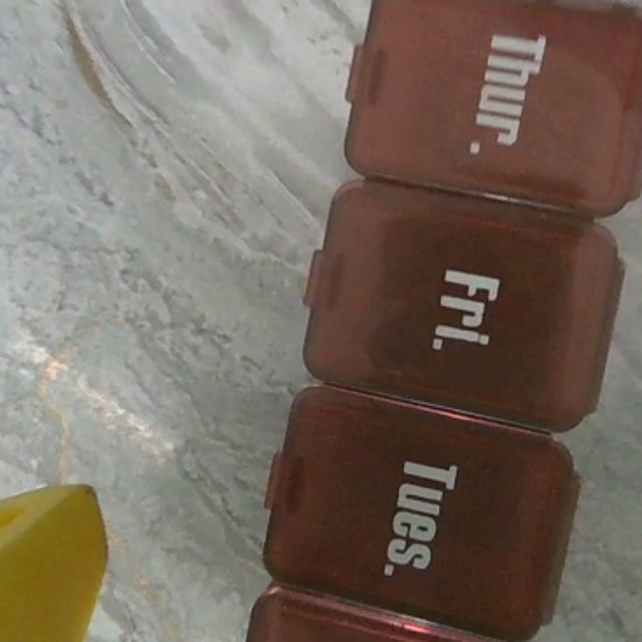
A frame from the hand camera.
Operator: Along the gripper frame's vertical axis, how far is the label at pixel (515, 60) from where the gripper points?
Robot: 0.057 meters up
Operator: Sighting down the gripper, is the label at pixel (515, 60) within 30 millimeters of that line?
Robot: no
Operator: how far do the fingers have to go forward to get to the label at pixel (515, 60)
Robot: roughly 0.022 meters
